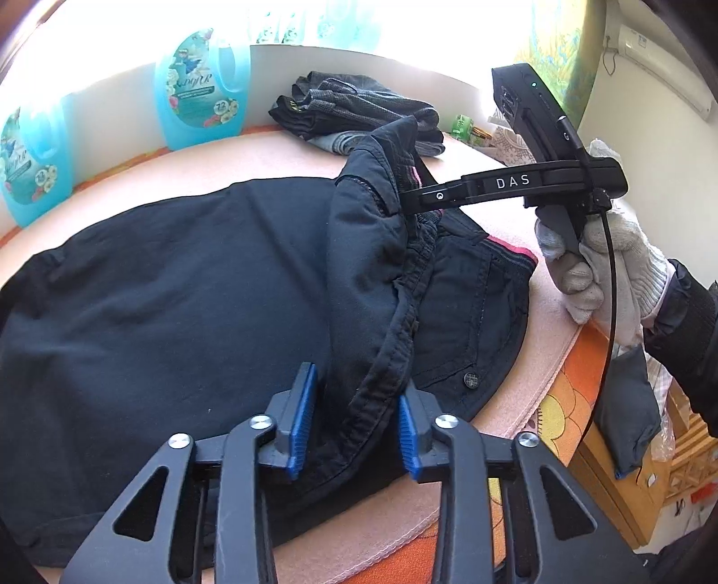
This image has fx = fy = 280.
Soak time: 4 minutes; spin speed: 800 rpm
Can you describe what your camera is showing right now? A dark garment is spread on a pale pink surface between two gripper jaws, with a gloved hand holding a black device marked DAS, folded clothes and blue bottles behind it, and an air conditioner on the wall.
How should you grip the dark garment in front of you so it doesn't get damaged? Pinch a thick fold of the fabric gently and lift it slowly so it doesn't snag or stretch.
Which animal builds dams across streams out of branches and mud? The beaver
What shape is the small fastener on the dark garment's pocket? Round, like a disc
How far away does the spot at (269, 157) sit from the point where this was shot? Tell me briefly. Looks like 0.32 m.
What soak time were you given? The soak time is 4 minutes.
